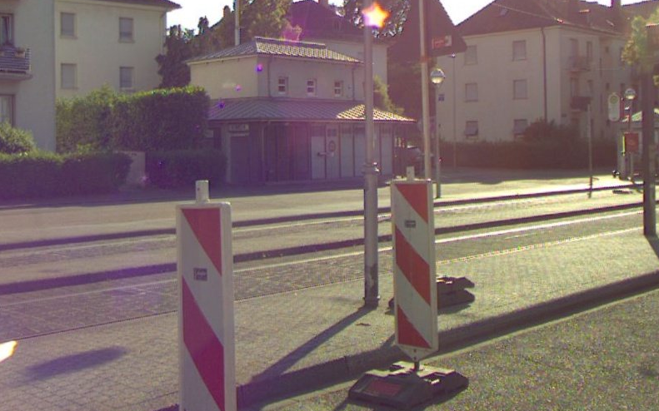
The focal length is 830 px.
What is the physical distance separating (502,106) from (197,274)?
59.2 meters

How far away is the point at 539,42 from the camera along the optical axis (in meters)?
64.7

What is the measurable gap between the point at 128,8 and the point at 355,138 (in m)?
19.2

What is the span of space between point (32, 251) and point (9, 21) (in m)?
18.7

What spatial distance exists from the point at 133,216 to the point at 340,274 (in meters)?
9.52

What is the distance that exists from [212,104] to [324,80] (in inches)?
225

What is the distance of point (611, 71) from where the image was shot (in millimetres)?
71628

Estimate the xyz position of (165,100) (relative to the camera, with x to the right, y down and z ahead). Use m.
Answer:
(-6.18, -3.80, 30.64)

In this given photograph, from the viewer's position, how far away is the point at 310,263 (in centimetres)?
1103

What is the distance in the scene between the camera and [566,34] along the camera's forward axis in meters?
63.9

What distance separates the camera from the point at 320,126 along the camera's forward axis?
3557 centimetres

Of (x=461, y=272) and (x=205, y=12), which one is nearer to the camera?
(x=461, y=272)

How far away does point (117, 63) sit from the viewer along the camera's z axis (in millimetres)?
48159

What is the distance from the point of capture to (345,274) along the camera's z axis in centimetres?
1022

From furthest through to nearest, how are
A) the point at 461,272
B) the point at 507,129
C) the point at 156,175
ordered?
1. the point at 507,129
2. the point at 156,175
3. the point at 461,272

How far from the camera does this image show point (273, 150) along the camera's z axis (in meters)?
36.1

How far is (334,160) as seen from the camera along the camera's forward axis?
119ft

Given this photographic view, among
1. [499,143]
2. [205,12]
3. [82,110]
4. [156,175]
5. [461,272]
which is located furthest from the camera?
[499,143]

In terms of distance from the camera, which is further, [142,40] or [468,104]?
[468,104]

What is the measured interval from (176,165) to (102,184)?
11.1 ft

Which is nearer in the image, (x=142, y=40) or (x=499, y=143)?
(x=142, y=40)

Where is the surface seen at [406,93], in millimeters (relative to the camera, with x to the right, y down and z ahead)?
(7042, -10218, 80231)

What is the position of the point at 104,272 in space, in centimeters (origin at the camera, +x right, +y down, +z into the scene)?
(-269, 79, 973)
